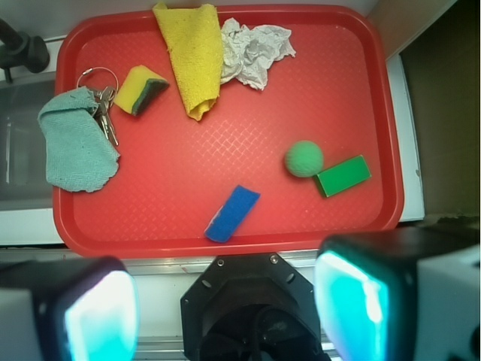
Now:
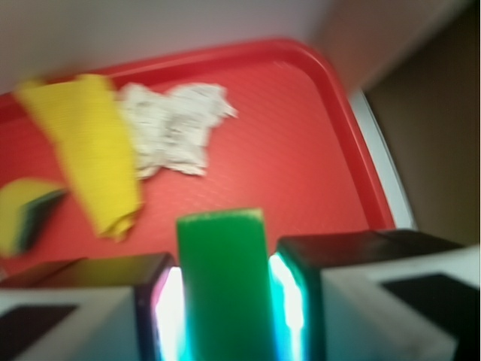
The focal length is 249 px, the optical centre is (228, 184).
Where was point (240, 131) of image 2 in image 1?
[297, 68]
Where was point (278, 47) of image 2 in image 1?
[341, 13]
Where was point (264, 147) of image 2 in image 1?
[312, 83]
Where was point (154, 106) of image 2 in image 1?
[242, 36]
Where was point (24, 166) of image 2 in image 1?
[146, 59]
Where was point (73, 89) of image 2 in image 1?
[192, 13]
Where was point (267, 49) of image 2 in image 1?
[332, 13]
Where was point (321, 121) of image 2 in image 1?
[360, 75]
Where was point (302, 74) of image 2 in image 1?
[355, 38]
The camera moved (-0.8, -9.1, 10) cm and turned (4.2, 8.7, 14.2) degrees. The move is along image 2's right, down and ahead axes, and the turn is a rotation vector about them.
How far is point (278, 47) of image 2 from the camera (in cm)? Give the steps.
In image 1: (341, 13)
Lens distortion: too large to triangulate
Depth ≈ 24.7 cm
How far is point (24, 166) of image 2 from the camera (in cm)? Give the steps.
In image 1: (146, 59)
Lens distortion: too large to triangulate
Depth ≈ 21.5 cm
